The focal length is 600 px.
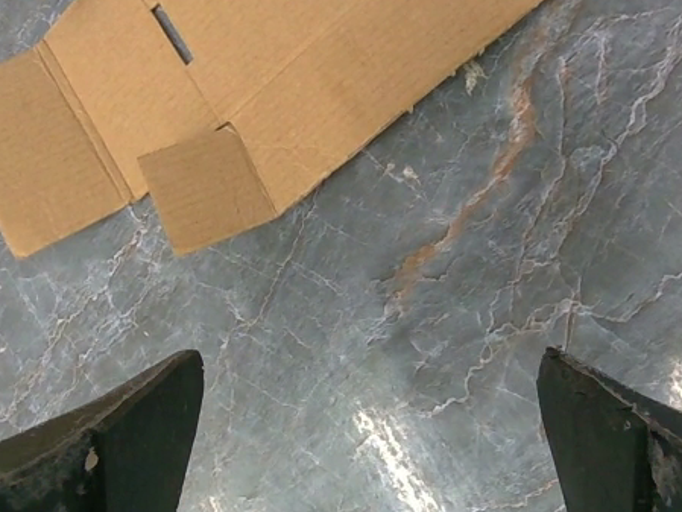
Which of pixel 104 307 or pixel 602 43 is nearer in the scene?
pixel 602 43

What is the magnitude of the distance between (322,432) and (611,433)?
13.3 centimetres

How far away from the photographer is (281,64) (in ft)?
0.738

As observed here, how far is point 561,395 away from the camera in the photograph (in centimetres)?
12.9

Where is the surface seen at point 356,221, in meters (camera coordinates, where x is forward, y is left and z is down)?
(0.215, -0.006, -0.012)

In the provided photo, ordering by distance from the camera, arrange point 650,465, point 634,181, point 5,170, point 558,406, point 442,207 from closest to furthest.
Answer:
point 650,465
point 558,406
point 634,181
point 442,207
point 5,170

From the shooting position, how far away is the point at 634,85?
181mm

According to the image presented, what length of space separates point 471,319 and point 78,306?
0.562 ft

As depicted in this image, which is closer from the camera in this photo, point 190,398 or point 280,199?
point 190,398

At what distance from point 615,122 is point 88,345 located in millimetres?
225

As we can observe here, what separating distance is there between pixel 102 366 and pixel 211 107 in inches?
4.69

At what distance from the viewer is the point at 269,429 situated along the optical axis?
0.742 ft

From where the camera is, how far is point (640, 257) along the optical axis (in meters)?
0.178

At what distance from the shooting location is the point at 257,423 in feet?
0.749

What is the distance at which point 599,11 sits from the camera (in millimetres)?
185

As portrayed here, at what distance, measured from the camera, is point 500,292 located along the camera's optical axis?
195 millimetres

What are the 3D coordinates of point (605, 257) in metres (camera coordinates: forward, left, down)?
(0.182, -0.083, 0.000)

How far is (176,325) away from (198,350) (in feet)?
0.048

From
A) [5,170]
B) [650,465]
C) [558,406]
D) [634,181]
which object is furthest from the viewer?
[5,170]

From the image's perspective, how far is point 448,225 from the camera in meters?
0.202

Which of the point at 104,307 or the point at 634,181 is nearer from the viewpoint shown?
the point at 634,181

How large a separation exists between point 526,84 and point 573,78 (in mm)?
15

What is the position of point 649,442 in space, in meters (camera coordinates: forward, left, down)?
(0.087, -0.048, 0.029)
